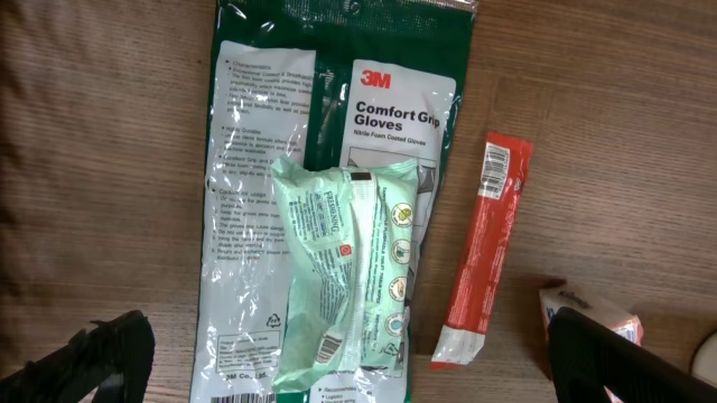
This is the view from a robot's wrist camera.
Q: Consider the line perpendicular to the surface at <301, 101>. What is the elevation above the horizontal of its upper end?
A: 88 deg
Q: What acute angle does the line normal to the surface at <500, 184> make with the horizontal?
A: 84 deg
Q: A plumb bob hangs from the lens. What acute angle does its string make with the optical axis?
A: 10 deg
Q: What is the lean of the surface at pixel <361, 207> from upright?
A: 78 deg
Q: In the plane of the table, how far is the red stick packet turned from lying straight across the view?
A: 76 deg
